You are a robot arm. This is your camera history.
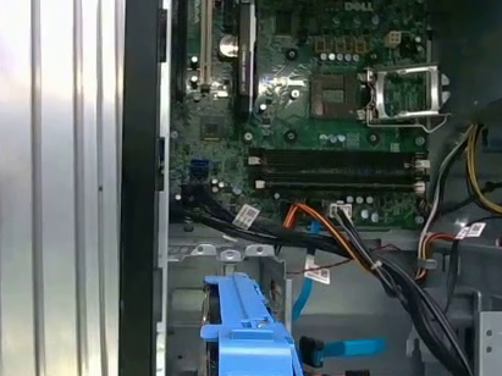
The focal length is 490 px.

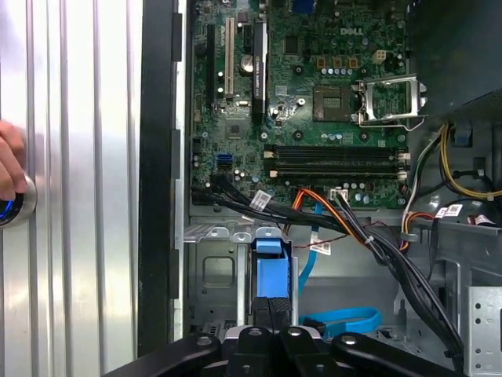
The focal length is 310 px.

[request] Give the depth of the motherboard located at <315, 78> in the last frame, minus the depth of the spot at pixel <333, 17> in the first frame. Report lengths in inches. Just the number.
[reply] -4.0
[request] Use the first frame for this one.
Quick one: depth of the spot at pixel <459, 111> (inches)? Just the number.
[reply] 16.4
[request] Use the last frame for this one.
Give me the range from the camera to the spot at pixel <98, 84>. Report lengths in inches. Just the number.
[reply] 14.5
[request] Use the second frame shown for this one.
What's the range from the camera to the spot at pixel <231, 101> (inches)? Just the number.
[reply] 13.8
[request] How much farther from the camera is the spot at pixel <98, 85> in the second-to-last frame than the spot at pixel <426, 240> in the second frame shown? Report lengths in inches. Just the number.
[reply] 5.6
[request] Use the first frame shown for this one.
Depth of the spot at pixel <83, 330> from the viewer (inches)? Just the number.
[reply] 17.2
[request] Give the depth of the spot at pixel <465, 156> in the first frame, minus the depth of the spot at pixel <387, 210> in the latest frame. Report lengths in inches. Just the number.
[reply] 4.1
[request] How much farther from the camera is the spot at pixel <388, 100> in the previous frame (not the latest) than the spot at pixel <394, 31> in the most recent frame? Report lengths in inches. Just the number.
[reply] 3.9
